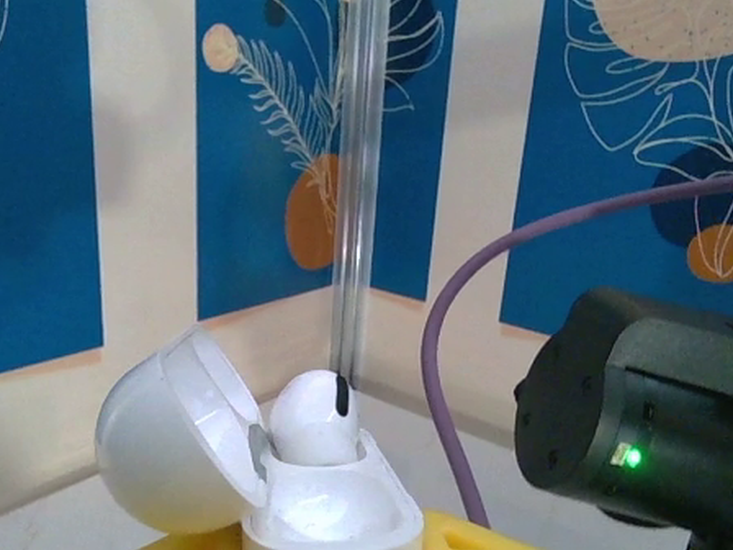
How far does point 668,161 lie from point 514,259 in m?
0.220

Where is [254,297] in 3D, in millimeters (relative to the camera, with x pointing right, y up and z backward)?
(-146, -29, -826)

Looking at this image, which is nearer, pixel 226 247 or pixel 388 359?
pixel 226 247

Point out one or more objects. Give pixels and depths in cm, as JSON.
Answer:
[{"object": "open white charging case", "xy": [334, 549], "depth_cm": 6.5}]

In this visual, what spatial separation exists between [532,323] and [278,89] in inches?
16.81

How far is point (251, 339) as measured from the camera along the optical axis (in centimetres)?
83.5

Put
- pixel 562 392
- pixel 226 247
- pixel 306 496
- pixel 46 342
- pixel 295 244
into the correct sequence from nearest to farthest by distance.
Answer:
pixel 306 496 → pixel 562 392 → pixel 46 342 → pixel 226 247 → pixel 295 244

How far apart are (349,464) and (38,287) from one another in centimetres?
59.2

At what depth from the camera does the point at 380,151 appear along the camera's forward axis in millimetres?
914

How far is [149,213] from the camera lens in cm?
67.4

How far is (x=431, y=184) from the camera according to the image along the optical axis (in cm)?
87.4

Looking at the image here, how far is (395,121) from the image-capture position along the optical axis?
35.11 inches

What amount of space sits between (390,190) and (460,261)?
0.141m

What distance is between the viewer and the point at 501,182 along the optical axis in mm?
813

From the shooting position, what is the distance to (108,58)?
0.605 meters

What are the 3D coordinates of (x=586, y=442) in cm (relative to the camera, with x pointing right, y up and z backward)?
(6.5, -5.0, -19.1)

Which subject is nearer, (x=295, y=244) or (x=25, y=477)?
(x=25, y=477)

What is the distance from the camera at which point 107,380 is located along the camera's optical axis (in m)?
0.667
